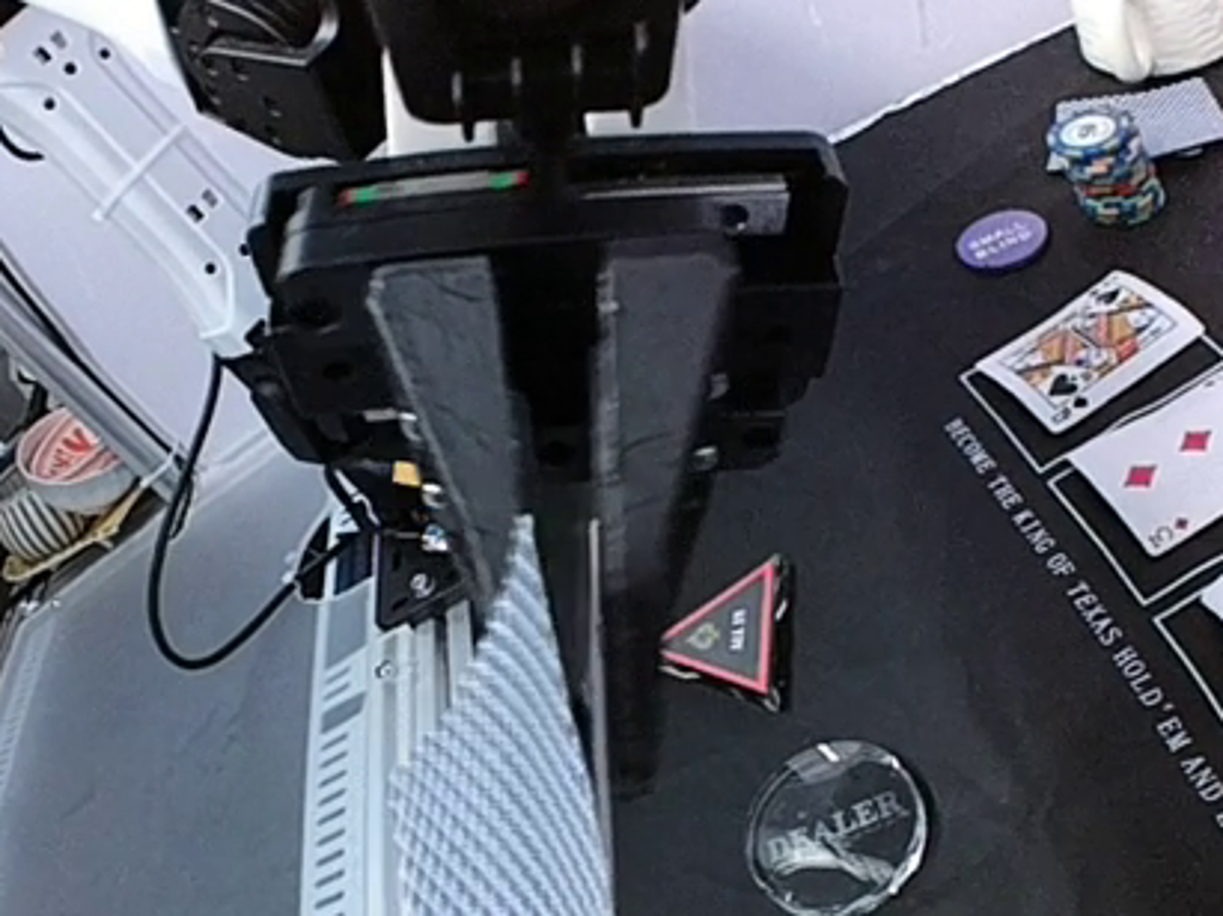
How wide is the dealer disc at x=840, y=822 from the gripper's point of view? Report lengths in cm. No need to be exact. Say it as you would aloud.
Six centimetres.
